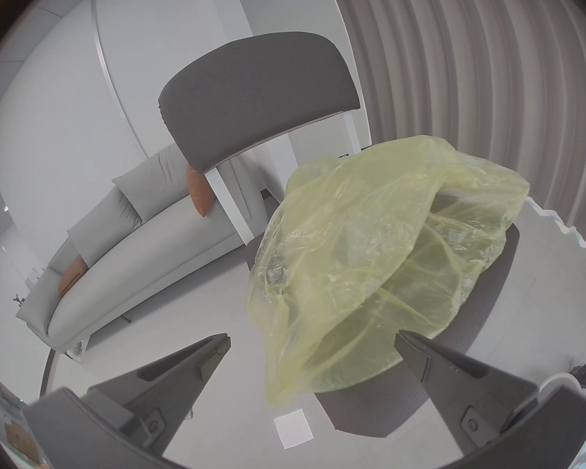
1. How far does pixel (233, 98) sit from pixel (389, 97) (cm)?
The distance from pixel (389, 97) to pixel (233, 98) is 168.8 cm.
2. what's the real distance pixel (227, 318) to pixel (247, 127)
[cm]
Straight-line distance, pixel (227, 318) to pixel (247, 127): 81.8 cm.
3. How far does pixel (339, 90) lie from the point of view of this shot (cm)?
The z-distance from the camera to pixel (339, 90) is 34.8 cm.
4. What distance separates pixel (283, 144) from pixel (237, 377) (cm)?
From pixel (283, 144) to pixel (237, 377) it is 107.1 cm.
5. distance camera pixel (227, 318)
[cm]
Along the camera's viewing axis, pixel (227, 318) is 80.8 cm out.
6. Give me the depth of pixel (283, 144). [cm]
Measured from the camera, pixel (283, 144) is 89.0 cm away.
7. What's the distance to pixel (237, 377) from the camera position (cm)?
Pixel (237, 377) is at a depth of 55.9 cm.
